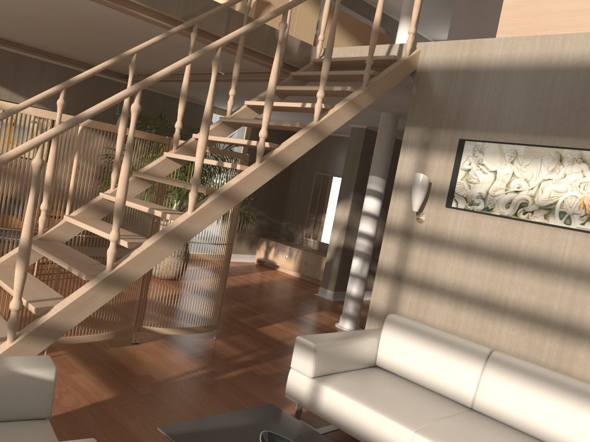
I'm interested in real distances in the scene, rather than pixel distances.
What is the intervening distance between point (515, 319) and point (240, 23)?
294 cm

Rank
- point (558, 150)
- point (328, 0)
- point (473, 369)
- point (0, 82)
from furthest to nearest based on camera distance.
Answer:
point (0, 82), point (328, 0), point (558, 150), point (473, 369)

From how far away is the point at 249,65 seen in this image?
514 cm

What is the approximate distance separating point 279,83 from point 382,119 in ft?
5.76

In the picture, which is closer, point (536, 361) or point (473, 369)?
point (473, 369)

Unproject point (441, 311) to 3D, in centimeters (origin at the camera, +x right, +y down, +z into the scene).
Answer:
(103, 64, 388)

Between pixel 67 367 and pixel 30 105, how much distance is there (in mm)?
1704

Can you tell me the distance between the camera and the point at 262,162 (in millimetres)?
3287

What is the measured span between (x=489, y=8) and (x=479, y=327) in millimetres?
5693

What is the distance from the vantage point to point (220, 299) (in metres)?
4.74

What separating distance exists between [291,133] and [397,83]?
5657 millimetres

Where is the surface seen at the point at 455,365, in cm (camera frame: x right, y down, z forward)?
(95, 86, 326)

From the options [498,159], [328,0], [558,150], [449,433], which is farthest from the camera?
[328,0]

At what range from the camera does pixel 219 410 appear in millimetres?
3417

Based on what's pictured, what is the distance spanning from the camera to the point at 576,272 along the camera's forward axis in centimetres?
329

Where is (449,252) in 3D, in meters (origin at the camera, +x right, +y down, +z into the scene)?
(1.09, 0.22, 3.87)

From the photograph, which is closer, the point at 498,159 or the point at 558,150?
the point at 558,150

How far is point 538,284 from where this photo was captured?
343 centimetres

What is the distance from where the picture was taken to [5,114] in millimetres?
3106

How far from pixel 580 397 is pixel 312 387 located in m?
1.40

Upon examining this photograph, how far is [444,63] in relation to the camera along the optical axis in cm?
402

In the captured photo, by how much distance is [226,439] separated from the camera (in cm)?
244
